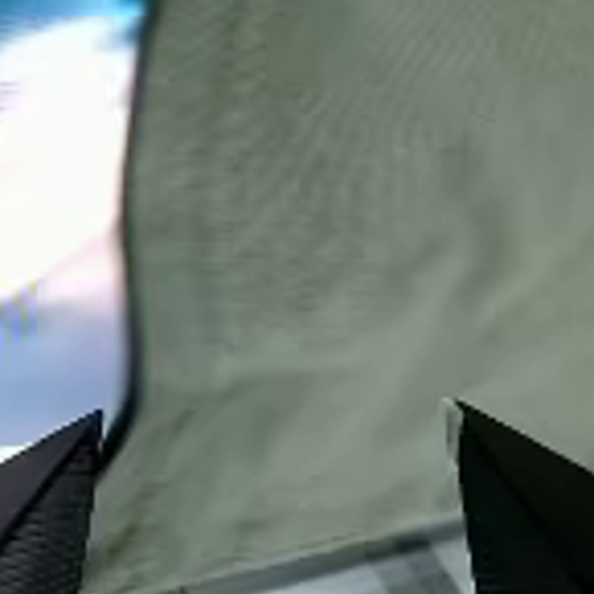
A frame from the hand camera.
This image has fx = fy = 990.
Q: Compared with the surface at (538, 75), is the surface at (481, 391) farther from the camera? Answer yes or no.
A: Yes.
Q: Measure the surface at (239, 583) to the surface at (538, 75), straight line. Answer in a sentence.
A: As the crow flies, the surface at (239, 583) to the surface at (538, 75) is 12.5 centimetres.
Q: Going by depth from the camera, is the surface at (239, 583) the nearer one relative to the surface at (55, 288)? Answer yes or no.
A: No.
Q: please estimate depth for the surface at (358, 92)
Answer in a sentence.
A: The range from the camera to the surface at (358, 92) is 16.8 centimetres.
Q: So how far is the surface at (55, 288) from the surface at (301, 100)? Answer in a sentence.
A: The segment joining the surface at (55, 288) and the surface at (301, 100) has a length of 5.1 centimetres.
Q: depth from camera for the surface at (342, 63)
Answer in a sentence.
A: The camera is separated from the surface at (342, 63) by 16.4 centimetres.
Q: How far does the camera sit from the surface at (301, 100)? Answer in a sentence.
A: The estimated depth of the surface at (301, 100) from the camera is 16.3 centimetres.
